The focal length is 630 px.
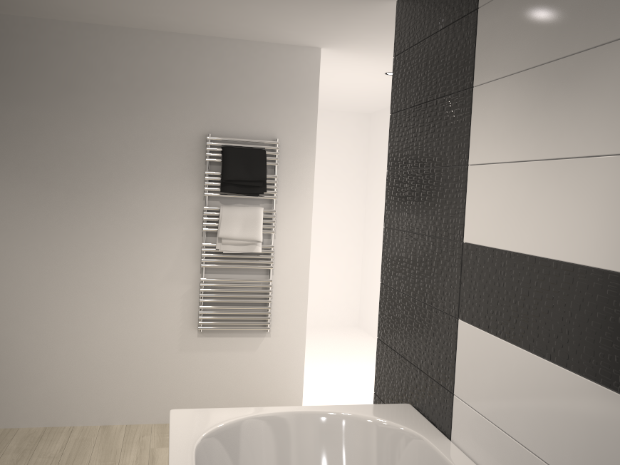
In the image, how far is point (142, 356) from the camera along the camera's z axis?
4110 mm

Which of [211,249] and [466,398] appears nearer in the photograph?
[466,398]

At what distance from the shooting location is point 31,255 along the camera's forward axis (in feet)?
12.9

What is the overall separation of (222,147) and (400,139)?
1.48 m

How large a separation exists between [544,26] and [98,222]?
3.01 meters

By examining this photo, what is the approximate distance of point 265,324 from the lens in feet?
13.8

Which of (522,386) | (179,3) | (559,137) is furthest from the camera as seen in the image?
(179,3)

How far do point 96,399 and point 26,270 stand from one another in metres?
0.92

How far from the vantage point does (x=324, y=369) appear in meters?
5.64

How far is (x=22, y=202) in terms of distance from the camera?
12.8 feet

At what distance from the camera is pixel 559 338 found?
170 cm

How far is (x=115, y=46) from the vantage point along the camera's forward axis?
155 inches

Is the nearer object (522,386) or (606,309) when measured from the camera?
(606,309)

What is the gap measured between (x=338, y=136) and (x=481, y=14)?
16.9 ft

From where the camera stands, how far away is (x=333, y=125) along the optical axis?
7329 millimetres

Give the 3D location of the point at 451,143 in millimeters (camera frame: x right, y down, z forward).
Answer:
(544, -341, 2416)

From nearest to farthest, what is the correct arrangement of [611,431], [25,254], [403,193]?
1. [611,431]
2. [403,193]
3. [25,254]

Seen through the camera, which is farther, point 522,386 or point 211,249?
point 211,249

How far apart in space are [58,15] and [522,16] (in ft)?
9.44

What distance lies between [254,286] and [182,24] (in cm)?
170

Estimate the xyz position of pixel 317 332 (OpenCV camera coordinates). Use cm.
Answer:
(9, 113, 713)

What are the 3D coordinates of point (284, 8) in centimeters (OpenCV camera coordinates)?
(-13, -119, 334)

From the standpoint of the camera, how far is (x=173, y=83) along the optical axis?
4.03m
